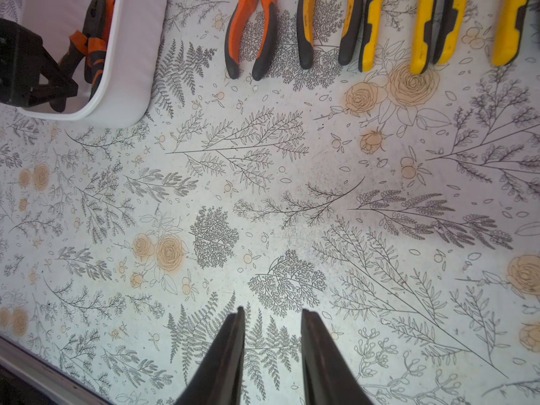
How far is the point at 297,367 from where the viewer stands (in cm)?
21.3

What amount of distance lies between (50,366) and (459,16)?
58.8cm

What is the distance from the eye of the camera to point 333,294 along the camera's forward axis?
206 millimetres

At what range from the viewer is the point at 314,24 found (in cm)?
22.4

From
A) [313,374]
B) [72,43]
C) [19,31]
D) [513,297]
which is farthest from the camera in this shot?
[72,43]

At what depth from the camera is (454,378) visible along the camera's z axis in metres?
0.175

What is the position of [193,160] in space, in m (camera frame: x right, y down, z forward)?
(-0.089, -0.046, 0.262)

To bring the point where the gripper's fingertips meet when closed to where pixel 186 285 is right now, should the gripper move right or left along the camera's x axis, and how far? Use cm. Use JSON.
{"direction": "left", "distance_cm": 9.4}

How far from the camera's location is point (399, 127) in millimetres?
196

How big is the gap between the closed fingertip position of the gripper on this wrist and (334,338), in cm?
13.7

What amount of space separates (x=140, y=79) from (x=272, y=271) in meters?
0.247

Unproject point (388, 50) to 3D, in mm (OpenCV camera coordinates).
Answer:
(107, -128, 201)

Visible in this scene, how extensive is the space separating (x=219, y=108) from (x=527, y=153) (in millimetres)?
271

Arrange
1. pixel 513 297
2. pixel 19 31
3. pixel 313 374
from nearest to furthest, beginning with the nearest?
pixel 313 374 < pixel 513 297 < pixel 19 31

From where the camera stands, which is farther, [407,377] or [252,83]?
[252,83]

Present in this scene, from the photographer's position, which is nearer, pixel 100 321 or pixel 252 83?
pixel 252 83

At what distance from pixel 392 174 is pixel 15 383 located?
1.832 ft

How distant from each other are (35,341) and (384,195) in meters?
0.497

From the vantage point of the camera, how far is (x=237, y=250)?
0.781 feet

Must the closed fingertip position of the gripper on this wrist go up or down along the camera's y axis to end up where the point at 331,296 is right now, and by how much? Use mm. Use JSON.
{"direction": "down", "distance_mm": 30}

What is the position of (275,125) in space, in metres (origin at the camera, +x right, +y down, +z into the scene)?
(0.006, -0.075, 0.232)

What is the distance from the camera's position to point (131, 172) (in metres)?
0.291

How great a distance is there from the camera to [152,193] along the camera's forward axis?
0.278m

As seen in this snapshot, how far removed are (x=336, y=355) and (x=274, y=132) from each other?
196 millimetres

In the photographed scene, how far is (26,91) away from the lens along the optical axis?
0.723 feet

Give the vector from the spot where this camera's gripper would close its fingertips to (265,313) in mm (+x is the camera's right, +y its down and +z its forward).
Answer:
(-6, 52, 129)

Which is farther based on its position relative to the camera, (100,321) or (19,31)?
(100,321)
